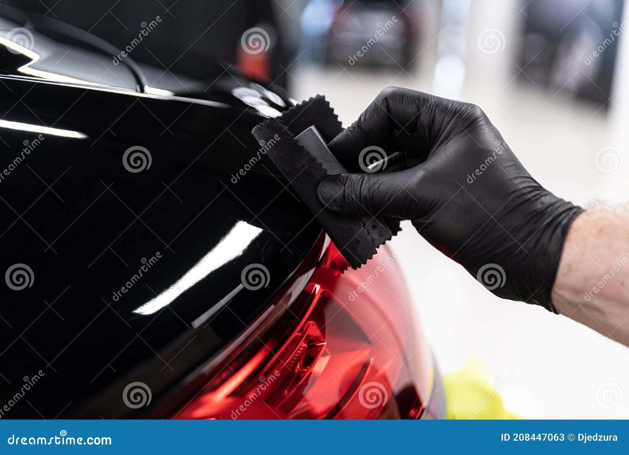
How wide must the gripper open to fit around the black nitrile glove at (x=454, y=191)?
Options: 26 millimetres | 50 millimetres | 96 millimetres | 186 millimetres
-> 96 millimetres
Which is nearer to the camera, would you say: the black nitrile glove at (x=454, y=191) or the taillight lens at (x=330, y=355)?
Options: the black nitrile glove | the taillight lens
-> the taillight lens
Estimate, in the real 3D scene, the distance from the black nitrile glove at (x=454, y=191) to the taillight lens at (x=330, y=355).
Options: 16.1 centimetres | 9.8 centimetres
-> 16.1 centimetres
